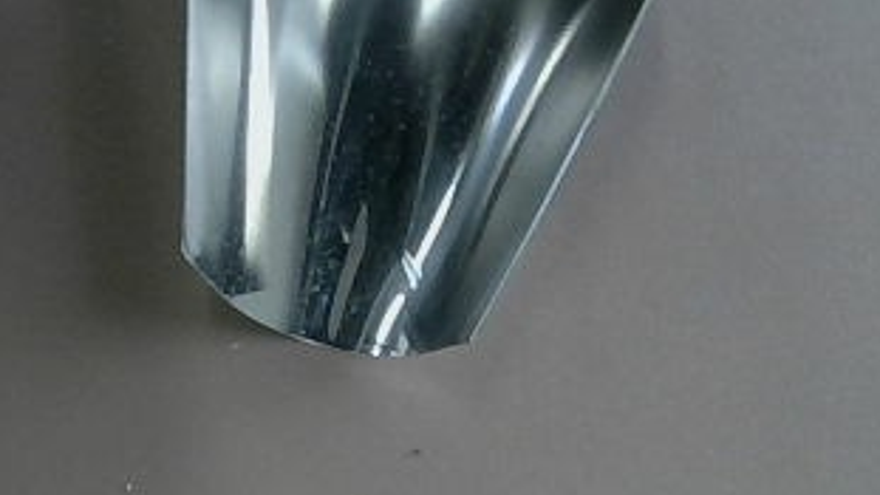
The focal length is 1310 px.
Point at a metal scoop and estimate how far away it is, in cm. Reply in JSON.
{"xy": [425, 41], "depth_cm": 28.1}
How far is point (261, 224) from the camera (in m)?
0.292
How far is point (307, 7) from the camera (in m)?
0.281
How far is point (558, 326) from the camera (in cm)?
30.8
